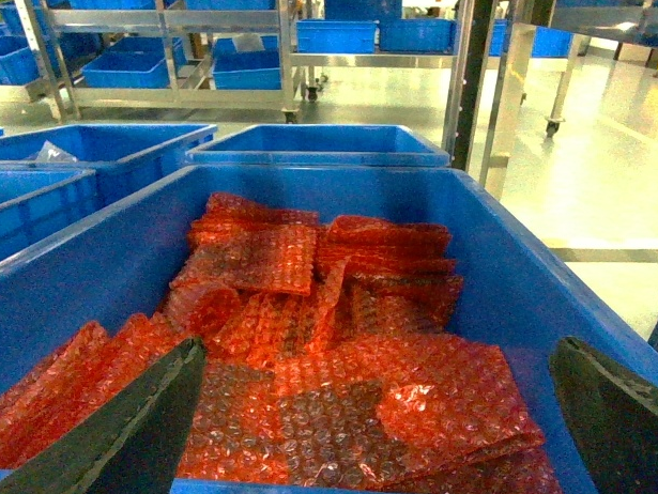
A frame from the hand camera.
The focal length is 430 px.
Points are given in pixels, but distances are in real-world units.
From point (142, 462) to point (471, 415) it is 20.0 centimetres.
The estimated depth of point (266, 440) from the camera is 23.4 centimetres.
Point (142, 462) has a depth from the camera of 7.4 centimetres.
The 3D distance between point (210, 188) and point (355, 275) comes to 23.3 centimetres.
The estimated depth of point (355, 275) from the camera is 44.5 centimetres.
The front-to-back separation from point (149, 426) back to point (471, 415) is 15.7 centimetres.
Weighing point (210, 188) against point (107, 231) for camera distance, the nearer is point (107, 231).
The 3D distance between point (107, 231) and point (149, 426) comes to 31.4 centimetres.
